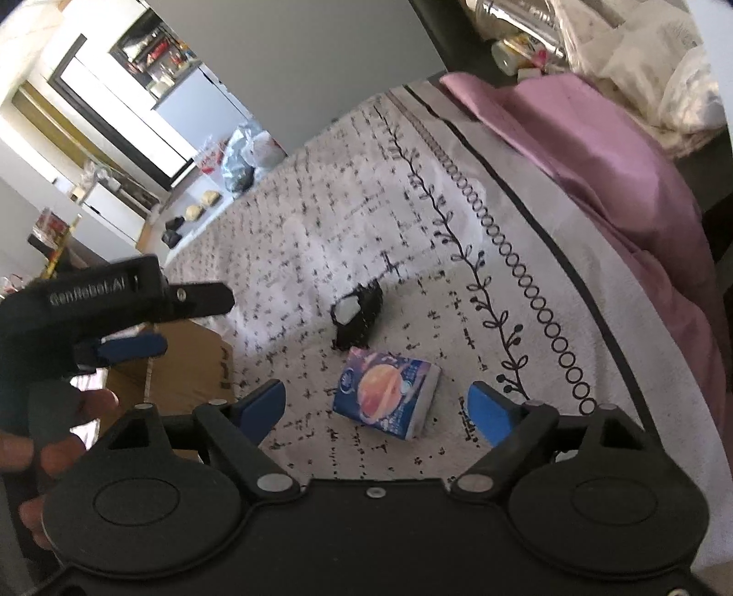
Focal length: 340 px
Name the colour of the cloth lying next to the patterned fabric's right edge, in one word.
Pink

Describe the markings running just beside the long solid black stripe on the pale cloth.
A chain of small black circles

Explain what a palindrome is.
A palindrome is a word or phrase that reads the same forwards and backwards, such as "level".

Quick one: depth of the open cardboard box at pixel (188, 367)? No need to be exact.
~27 centimetres

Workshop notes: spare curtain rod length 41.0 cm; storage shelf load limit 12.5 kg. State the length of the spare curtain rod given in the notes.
The spare curtain rod is 41.0 cm long.

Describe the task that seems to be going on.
A hand-held gripper seems to be reaching for the small items lying on the patterned cloth.

